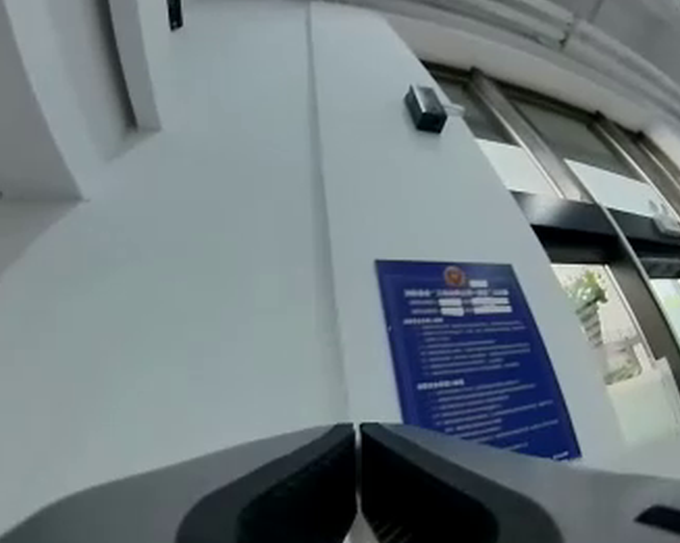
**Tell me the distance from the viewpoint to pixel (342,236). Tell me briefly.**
The range from the camera to pixel (342,236) is 0.574m.

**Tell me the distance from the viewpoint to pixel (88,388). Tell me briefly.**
The range from the camera to pixel (88,388) is 0.364m.

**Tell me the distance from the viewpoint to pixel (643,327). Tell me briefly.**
The range from the camera to pixel (643,327) is 1.024m.

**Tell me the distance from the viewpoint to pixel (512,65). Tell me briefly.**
The range from the camera to pixel (512,65) is 2.306m.

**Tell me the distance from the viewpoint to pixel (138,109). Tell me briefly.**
The range from the camera to pixel (138,109) is 0.678m.

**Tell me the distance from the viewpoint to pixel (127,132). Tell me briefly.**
The range from the camera to pixel (127,132) is 0.700m.

